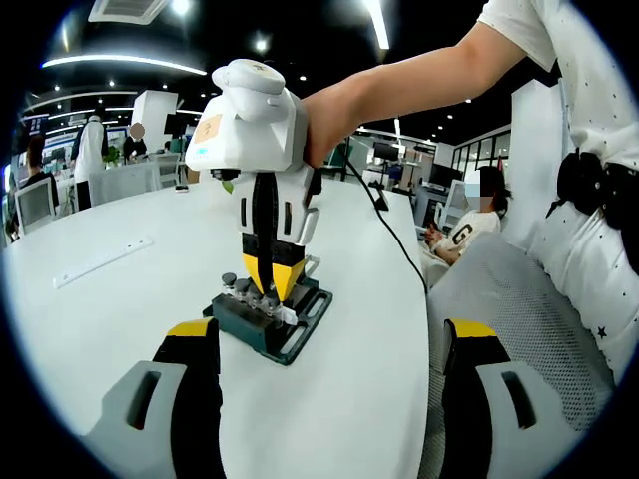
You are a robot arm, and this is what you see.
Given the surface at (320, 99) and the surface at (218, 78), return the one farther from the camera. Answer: surface at (320, 99)
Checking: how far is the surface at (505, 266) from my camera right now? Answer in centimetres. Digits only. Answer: 22.2
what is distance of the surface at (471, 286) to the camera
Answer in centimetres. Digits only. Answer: 26.8
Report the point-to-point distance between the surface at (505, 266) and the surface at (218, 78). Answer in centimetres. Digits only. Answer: 37.9
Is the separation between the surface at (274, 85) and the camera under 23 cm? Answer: Yep.
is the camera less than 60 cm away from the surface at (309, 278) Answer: Yep.
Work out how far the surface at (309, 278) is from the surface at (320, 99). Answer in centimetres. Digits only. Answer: 25.5
